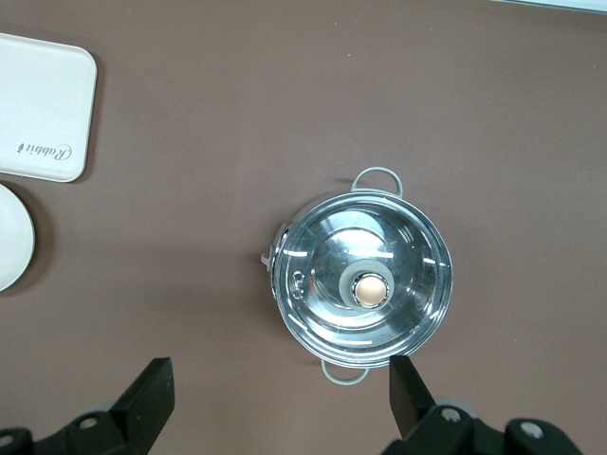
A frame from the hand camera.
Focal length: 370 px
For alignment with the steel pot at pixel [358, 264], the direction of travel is right.
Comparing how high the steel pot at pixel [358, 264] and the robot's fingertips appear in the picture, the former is higher.
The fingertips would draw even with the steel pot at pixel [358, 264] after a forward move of 29.7 centimetres.
